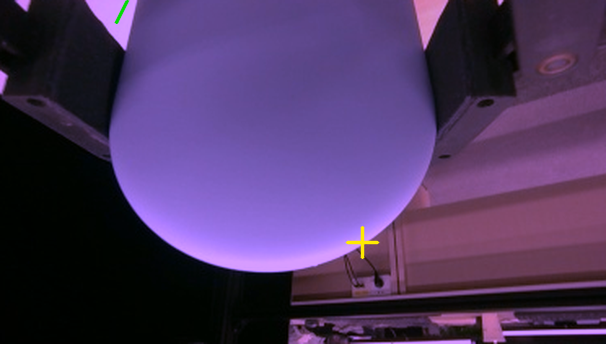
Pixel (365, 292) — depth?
1488 mm.

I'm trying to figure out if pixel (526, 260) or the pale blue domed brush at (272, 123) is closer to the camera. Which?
The pale blue domed brush at (272, 123).

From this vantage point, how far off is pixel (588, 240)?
1147 mm.

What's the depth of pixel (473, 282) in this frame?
1297 mm.

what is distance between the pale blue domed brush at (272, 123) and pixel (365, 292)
1534 mm.

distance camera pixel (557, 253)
1182 mm.

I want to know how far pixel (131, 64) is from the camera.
80 mm.

